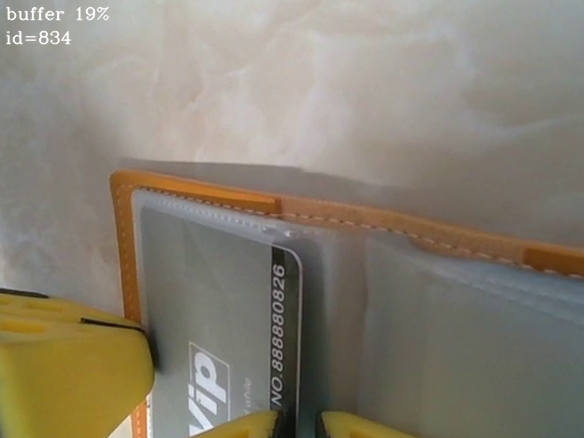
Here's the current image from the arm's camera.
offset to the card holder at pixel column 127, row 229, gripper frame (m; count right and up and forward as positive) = -0.045, 0.020, 0.051
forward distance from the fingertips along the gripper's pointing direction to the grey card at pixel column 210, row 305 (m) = 0.020
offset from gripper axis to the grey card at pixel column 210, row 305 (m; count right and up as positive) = -0.019, 0.016
